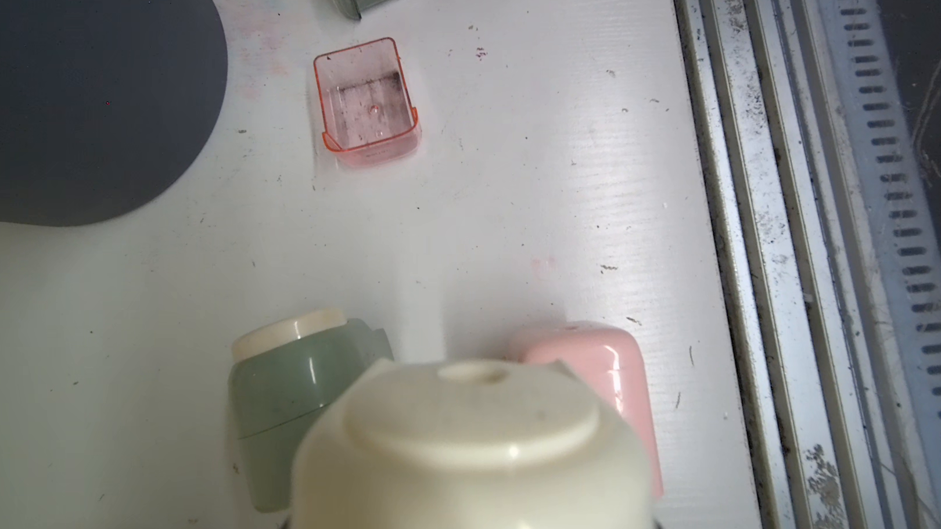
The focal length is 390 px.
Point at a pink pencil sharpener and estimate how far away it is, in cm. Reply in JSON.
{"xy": [372, 125], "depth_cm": 25.4}
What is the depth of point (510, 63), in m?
0.260
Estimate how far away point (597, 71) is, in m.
0.260
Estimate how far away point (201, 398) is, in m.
0.230
